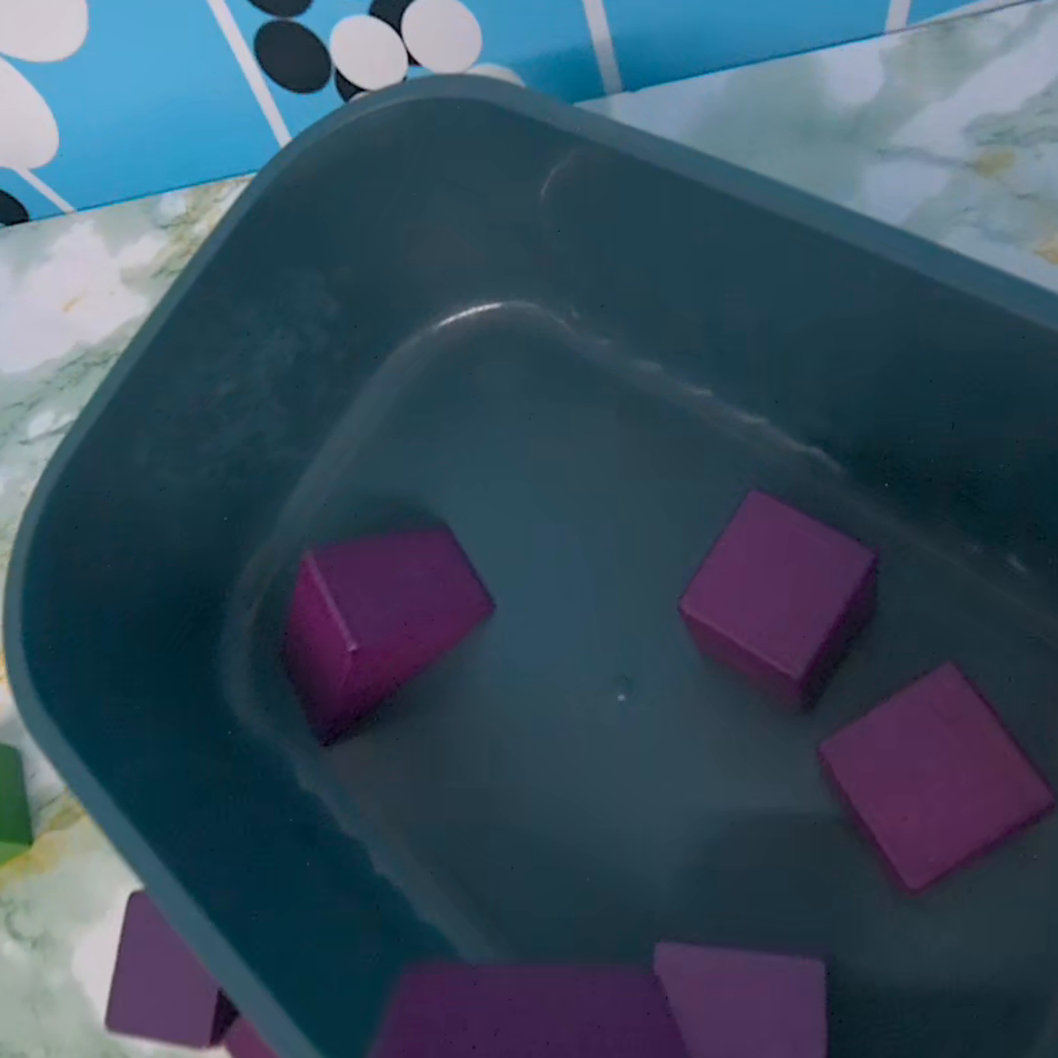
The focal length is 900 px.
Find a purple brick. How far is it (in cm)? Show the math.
Location: (782, 594)
Edge pixels: (737, 670), (824, 525)
Size in pixels = √((824 - 737)² + (670 - 525)²) = 169 px
Actual size ≈ 3.2 cm
Distance = focal length × actual size / size in pixels = 900 × 3.2 / 169 = 17.0 cm
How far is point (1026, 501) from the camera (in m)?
0.176
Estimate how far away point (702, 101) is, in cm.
26.2
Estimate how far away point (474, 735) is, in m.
0.222
